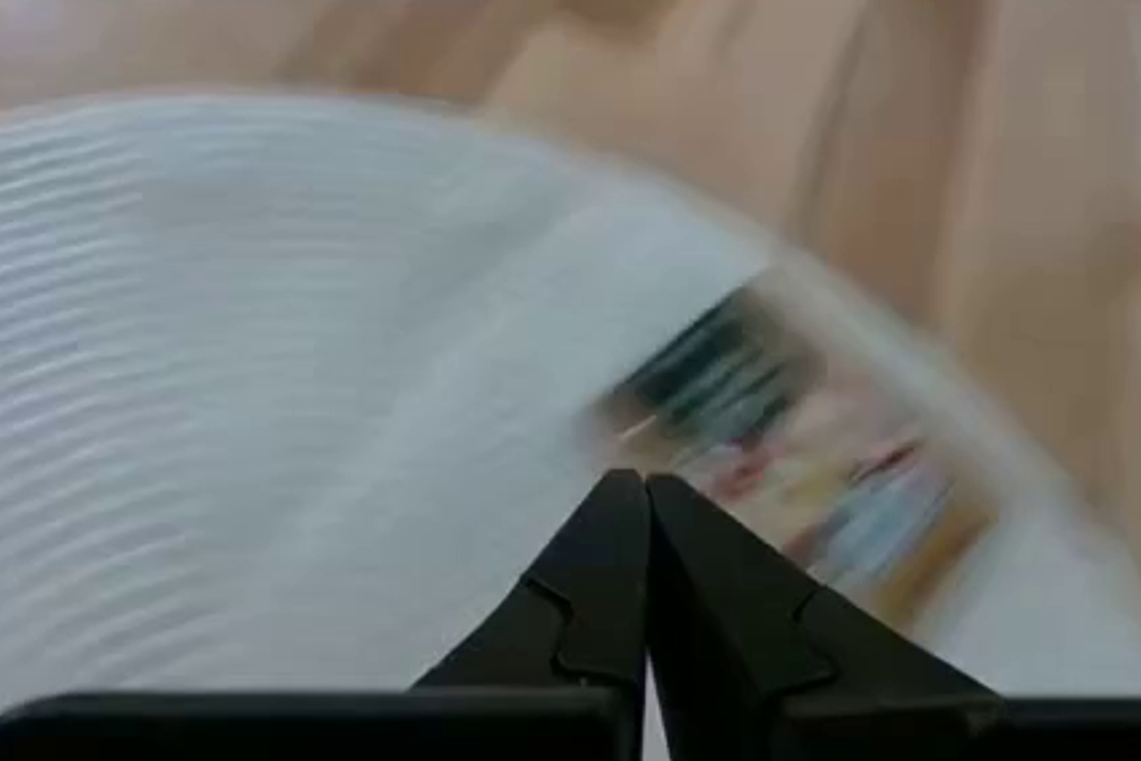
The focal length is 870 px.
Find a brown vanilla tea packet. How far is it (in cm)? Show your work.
Position in the image: (745, 413)
Edge pixels: (658, 353), (948, 565)
Span in the image = sqrt((948 - 658)^2 + (565 - 353)^2) = 359 px
Real span: about 8.2 cm
Depth = focal length * real span / span in the image = 870 * 8.2 / 359 = 19.9 cm
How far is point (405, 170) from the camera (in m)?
0.229
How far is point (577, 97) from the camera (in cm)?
25.7
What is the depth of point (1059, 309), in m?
0.247
